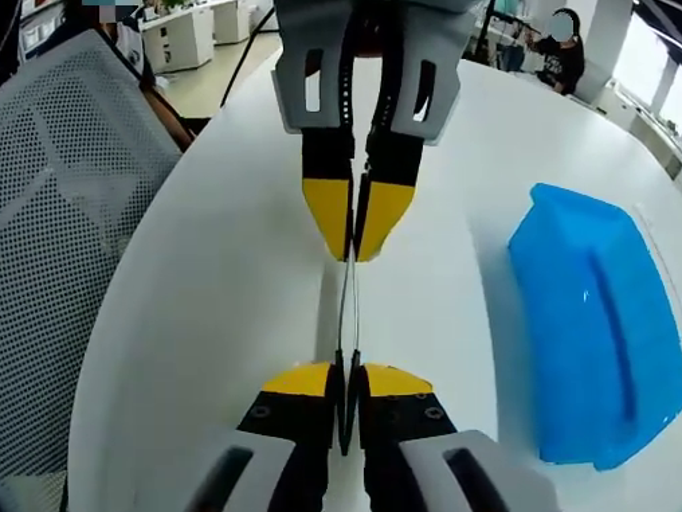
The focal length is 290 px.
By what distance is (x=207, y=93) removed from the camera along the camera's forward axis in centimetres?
190.6

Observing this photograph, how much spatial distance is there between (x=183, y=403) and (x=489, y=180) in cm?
27.5

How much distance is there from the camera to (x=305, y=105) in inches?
4.03

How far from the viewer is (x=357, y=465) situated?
10.2 centimetres

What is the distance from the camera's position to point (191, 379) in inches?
4.66

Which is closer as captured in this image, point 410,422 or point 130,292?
point 410,422

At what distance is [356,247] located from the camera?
0.470 feet

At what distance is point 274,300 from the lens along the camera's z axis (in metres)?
0.15

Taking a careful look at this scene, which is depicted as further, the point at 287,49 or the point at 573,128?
the point at 573,128

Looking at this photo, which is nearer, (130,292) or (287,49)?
(287,49)

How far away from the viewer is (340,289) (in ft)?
0.51

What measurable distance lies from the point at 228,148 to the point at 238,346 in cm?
17.5

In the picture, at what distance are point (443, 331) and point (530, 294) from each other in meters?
0.06

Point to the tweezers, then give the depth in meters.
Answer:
(348,312), 0.147 meters

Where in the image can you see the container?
[604,327]

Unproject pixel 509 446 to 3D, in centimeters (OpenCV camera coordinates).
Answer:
(8.5, 10.1, 10.3)

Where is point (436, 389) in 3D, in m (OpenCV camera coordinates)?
(0.047, 0.067, 0.125)

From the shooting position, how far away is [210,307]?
14.2 centimetres

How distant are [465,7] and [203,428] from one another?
0.21m
